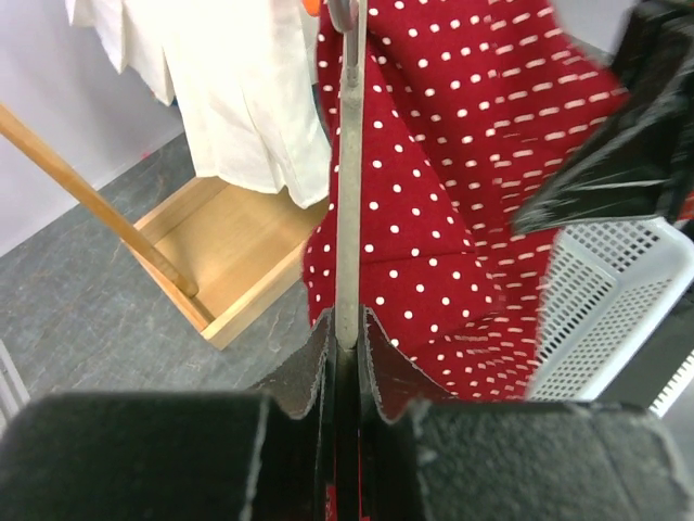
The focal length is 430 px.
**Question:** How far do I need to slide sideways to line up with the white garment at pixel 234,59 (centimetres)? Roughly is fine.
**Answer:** 9 centimetres to the left

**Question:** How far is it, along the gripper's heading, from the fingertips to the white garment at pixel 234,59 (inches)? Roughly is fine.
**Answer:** 10 inches

